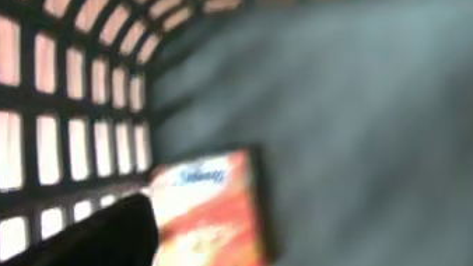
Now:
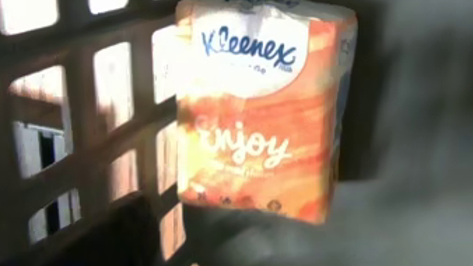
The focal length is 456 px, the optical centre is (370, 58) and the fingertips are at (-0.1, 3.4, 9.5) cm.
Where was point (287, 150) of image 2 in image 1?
[232, 229]
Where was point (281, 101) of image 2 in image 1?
[223, 200]
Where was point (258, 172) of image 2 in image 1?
[216, 251]
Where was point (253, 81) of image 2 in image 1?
[205, 192]
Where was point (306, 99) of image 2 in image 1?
[236, 195]
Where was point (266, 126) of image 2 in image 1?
[217, 218]
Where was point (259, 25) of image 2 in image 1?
[202, 165]
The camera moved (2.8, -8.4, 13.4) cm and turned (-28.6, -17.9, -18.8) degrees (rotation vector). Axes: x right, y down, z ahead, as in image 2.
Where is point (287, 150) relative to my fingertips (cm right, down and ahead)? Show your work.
Match in image 1: (232, 229)
Lens distortion: small
Without the rotation = (232, 229) rotated by (28.6, 17.9, 18.8) degrees = (374, -33)
Disparity in y = -33 - 150 = -183 px
Pixels from centre = -33 - 58 = -91 px
Depth = (focal length × move down - pixels from centre × move ahead) / disparity = (456 × (-8.4) - (-91) × 13.4) / (-183) = (-3830.4 - (-1219.4)) / (-183) = -2611 / (-183) = 14.3 cm
Right of the camera = (x - centre x) × depth / focal length = (287 - 370) × 14.3 / 456 = -2.6 cm
Down from the camera = (y - centre y) × depth / focal length = (150 - 58) × 14.3 / 456 = 2.9 cm
From the fingertips = (right, down, depth) - fingertips = (-2.6, 2.9, 14.3) - (-0.1, 3.4, 9.5) = (-2.5, -0.5, 4.8) cm
Is that point where the fingertips would close? no
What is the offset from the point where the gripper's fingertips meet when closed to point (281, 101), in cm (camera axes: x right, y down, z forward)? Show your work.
Match in image 1: (223, 200)
Lens distortion: small
Without the rotation = (223, 200) rotated by (28.6, 17.9, 18.8) degrees = (373, -61)
Disparity in y = -61 - 101 = -162 px
Pixels from centre = -61 - 58 = -119 px
Depth = (focal length × move down - pixels from centre × move ahead) / disparity = (456 × (-8.4) - (-119) × 13.4) / (-162) = (-3830.4 - (-1594.6)) / (-162) = -2235.8 / (-162) = 13.8 cm
Right of the camera = (x - centre x) × depth / focal length = (281 - 370) × 13.8 / 456 = -2.7 cm
Down from the camera = (y - centre y) × depth / focal length = (101 - 58) × 13.8 / 456 = 1.3 cm
From the fingertips = (right, down, depth) - fingertips = (-2.7, 1.3, 13.8) - (-0.1, 3.4, 9.5) = (-2.6, -2.1, 4.3) cm
Is that point where the fingertips would close? no
